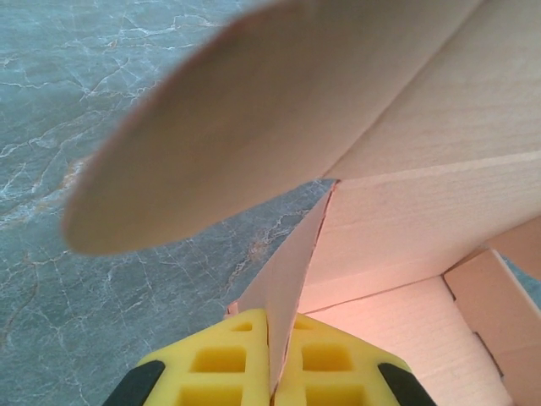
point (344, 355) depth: 6.9 cm.
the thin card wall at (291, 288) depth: 7.8 cm.
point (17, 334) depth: 14.3 cm.
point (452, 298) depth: 20.7 cm.
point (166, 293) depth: 17.0 cm.
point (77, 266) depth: 16.3 cm.
